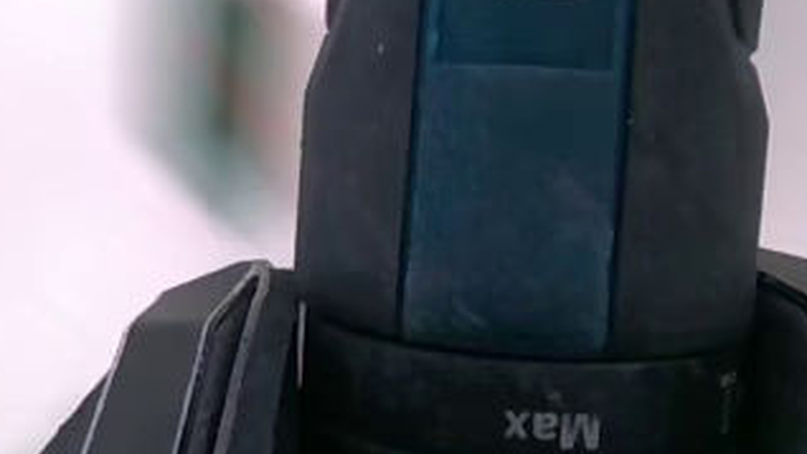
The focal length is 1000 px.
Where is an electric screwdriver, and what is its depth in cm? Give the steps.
Position in the image: (531, 168)
Endpoints: (301, 209), (757, 236)
Span in the image = sqrt((757 - 301)^2 + (236 - 209)^2) = 457 px
Physical span: about 3.6 cm
Distance from the camera = focal length * physical span / span in the image = 1000 * 3.6 / 457 = 7.9 cm
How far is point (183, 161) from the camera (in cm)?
20.9
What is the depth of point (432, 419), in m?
0.075
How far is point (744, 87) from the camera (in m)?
0.074
